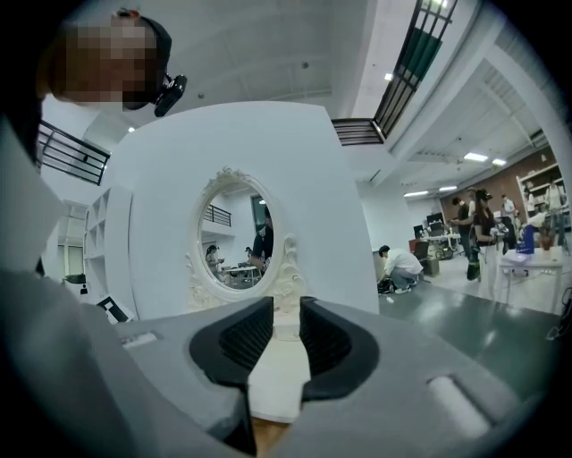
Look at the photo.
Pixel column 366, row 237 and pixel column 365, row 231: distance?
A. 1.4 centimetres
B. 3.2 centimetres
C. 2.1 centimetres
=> B. 3.2 centimetres
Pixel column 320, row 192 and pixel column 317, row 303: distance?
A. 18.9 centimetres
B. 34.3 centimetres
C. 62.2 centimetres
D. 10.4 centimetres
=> C. 62.2 centimetres
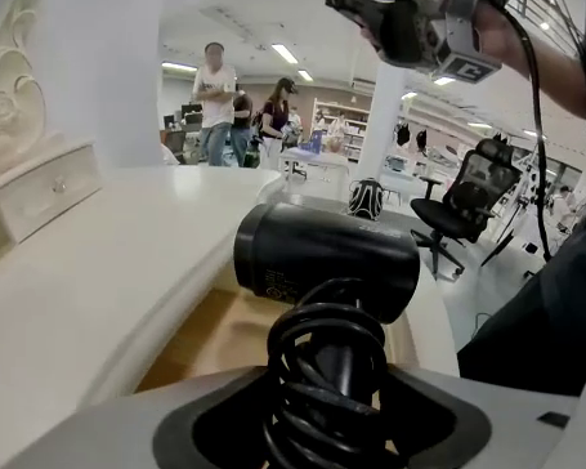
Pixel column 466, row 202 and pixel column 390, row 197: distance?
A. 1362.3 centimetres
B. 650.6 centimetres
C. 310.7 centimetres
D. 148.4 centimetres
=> D. 148.4 centimetres
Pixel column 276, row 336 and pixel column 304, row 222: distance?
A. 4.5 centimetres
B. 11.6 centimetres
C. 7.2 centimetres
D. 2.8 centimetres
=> C. 7.2 centimetres
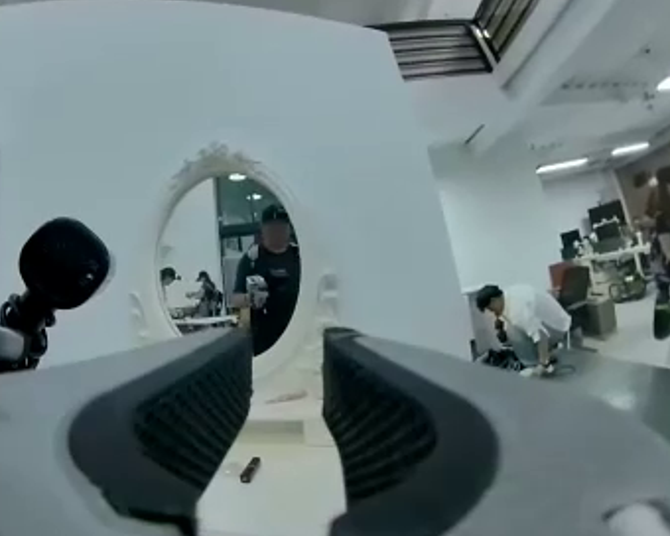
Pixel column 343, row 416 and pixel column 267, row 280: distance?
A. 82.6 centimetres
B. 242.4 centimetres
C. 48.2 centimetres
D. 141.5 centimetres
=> A. 82.6 centimetres
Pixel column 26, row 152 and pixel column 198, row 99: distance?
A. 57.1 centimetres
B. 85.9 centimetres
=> B. 85.9 centimetres
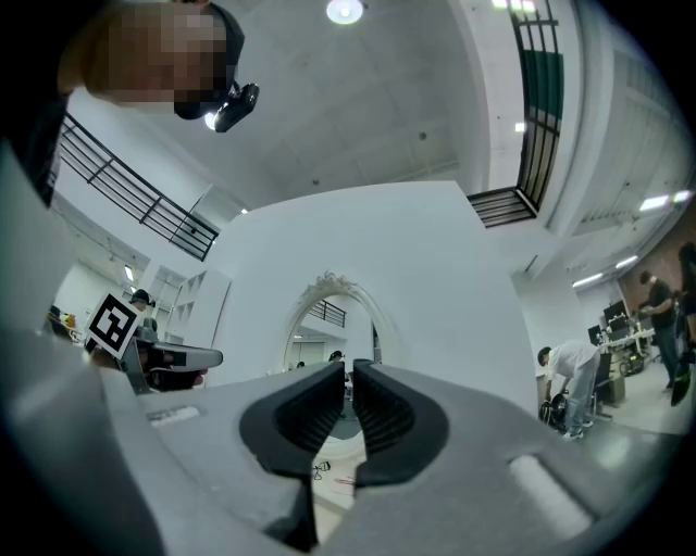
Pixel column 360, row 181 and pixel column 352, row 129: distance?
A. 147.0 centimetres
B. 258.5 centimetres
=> A. 147.0 centimetres
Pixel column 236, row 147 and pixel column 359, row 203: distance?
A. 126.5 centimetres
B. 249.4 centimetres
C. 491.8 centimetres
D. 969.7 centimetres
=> C. 491.8 centimetres
